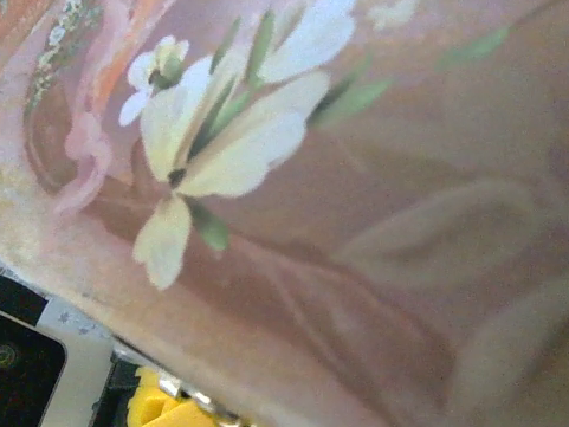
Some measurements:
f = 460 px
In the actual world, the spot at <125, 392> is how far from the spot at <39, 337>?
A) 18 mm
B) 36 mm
B
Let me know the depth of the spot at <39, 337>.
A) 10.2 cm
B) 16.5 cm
B
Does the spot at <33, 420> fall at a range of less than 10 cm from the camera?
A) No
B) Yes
A
